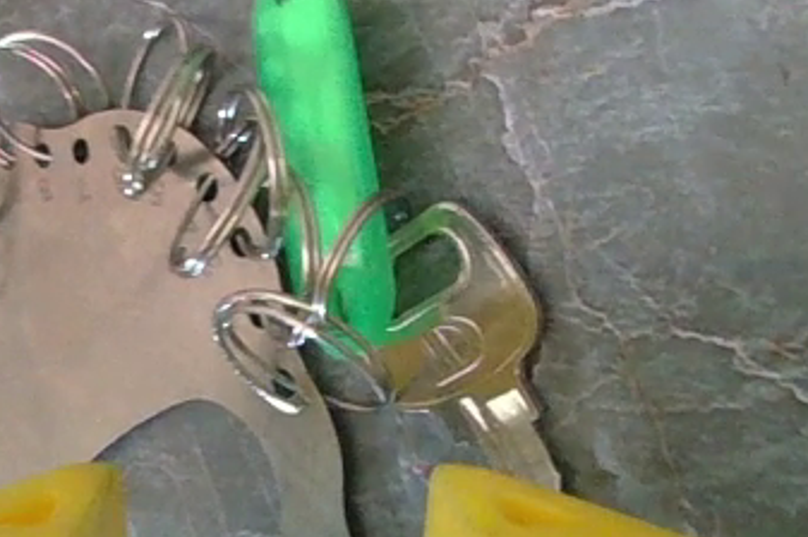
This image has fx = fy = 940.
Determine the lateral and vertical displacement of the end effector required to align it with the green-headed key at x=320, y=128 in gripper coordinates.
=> 0.005 m to the right, then 0.028 m up
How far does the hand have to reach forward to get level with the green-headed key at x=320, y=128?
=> 0.030 m
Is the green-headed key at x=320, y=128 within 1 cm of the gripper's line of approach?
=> no
